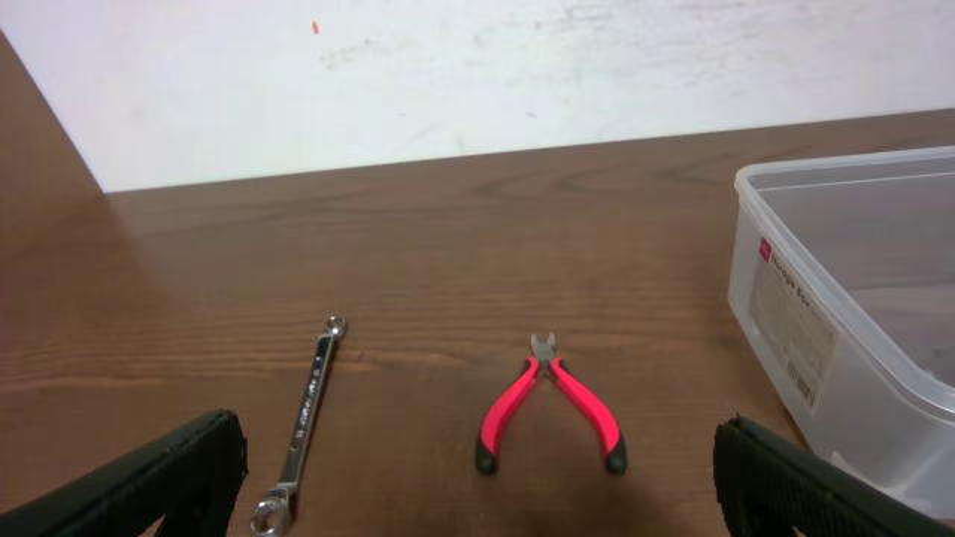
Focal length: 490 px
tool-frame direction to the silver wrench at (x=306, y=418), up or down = down
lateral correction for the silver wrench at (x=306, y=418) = 10.9 cm to the left
